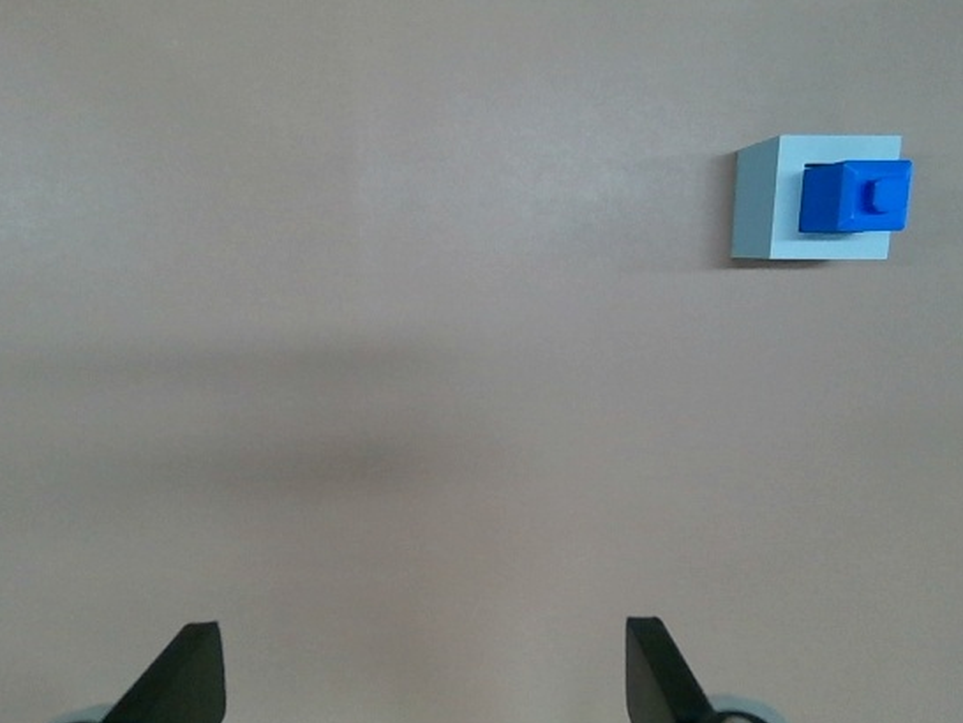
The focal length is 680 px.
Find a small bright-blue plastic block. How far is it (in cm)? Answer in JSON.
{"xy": [851, 196], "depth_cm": 46.3}
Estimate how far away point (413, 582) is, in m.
0.645
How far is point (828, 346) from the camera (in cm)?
60.4
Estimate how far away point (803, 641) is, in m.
0.659
